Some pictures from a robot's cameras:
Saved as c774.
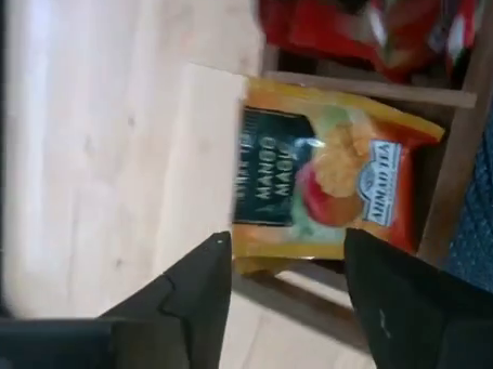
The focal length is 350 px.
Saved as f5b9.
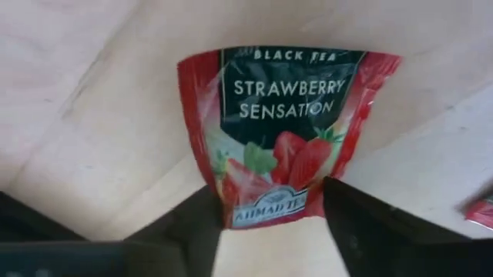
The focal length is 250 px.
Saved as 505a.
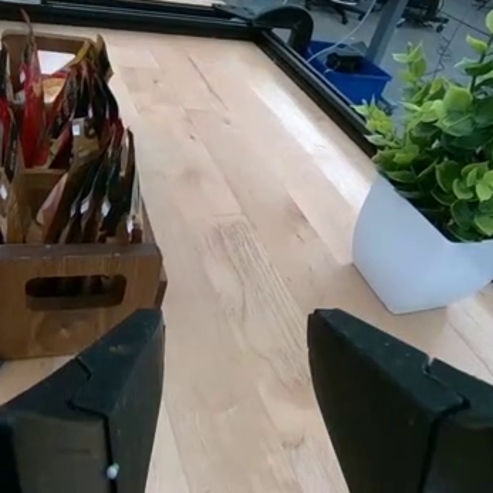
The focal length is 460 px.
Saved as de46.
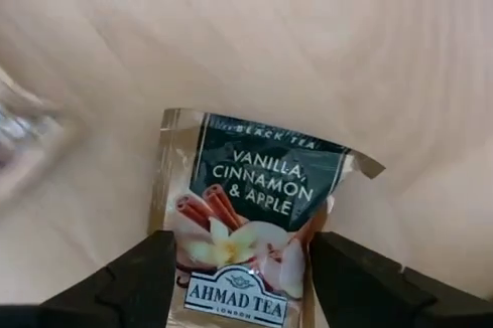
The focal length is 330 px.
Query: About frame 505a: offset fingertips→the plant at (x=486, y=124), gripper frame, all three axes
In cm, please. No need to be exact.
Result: Right: 12 centimeters, up: 3 centimeters, forward: 11 centimeters.
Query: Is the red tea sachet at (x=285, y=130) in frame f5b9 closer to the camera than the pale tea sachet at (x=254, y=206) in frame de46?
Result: Yes.
